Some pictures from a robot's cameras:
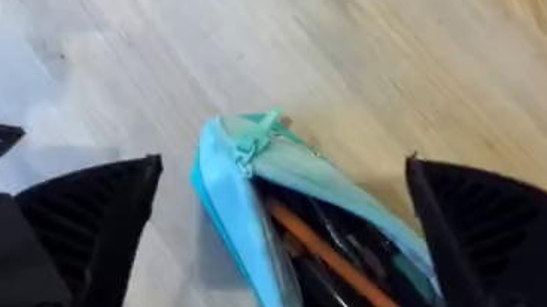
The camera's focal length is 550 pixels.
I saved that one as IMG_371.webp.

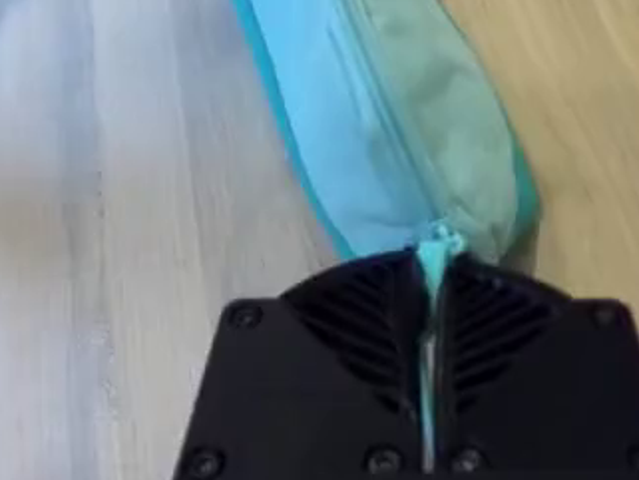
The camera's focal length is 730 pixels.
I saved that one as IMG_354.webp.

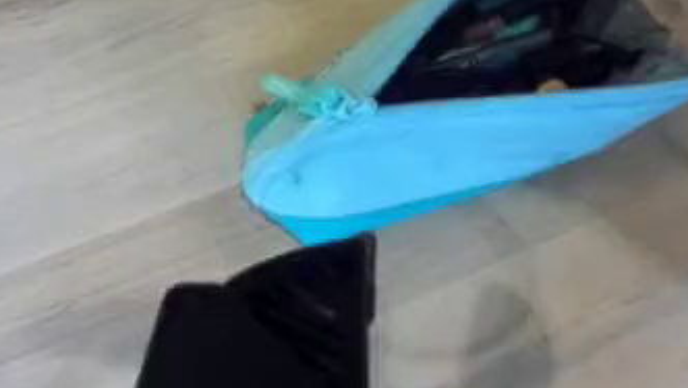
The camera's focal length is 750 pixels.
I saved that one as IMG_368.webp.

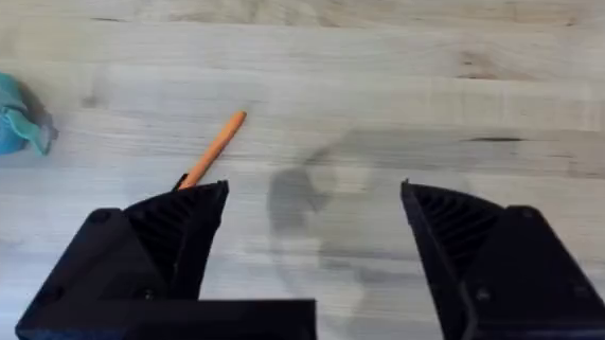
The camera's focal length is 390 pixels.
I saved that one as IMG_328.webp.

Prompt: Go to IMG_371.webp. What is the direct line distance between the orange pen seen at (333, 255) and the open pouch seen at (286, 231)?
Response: Looks like 3.3 centimeters.

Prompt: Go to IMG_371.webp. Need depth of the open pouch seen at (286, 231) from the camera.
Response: It's 36.0 centimeters away.

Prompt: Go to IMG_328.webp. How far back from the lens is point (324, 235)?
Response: About 38.2 centimeters from the camera.

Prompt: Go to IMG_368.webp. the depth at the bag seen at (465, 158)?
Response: About 35.4 centimeters from the camera.

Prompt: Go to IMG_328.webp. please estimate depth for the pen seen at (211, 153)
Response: 37.7 centimeters, roughly.

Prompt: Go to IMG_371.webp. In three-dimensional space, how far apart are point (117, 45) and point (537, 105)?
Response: They're about 32.6 centimeters apart.

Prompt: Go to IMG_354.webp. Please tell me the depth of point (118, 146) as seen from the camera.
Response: 36.8 centimeters.

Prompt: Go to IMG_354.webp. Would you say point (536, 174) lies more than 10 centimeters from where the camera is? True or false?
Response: true

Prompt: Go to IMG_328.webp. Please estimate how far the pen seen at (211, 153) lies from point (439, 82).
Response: approx 23.2 centimeters

